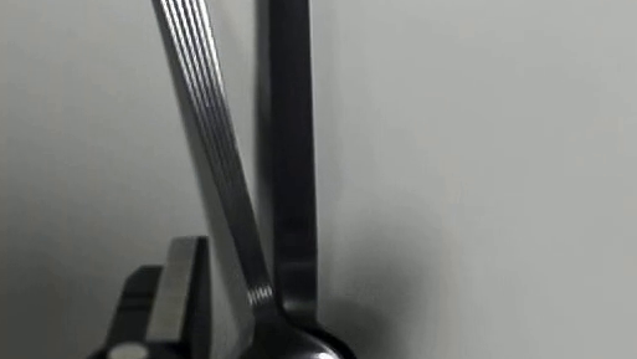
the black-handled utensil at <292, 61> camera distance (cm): 23.0
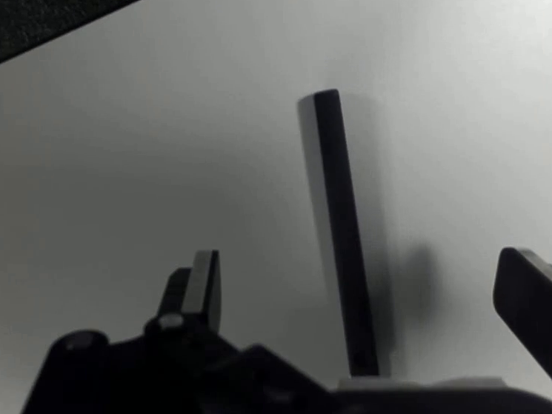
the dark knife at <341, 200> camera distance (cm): 19.7
